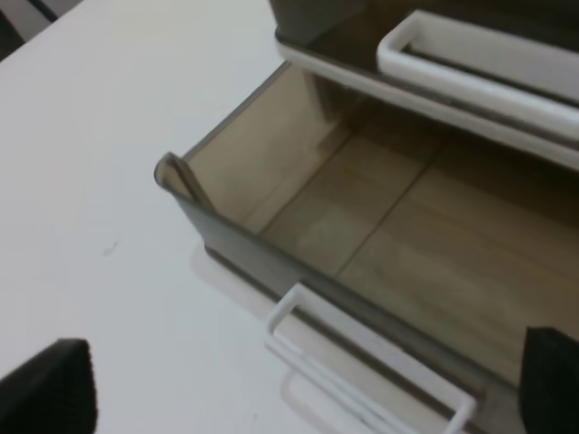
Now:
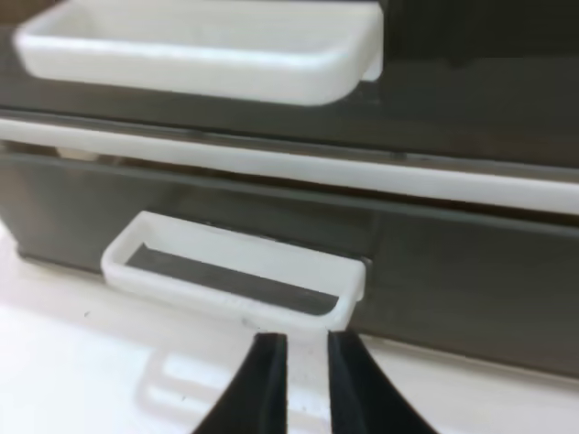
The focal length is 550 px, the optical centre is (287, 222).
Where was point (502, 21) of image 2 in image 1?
out of view
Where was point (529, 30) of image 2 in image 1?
out of view
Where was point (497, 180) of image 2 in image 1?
out of view
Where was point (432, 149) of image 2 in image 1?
out of view
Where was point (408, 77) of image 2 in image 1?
out of view
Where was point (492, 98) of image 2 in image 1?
out of view
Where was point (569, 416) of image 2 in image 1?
out of view
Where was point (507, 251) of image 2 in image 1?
out of view
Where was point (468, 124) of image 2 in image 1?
out of view
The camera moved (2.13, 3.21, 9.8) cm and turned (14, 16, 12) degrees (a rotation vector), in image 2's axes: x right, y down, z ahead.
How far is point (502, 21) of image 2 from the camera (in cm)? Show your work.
In image 1: out of view, so can't triangulate
Depth by eye ≈ 15.2 cm
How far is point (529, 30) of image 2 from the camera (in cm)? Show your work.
In image 1: out of view, so can't triangulate
Depth by eye ≈ 15.1 cm
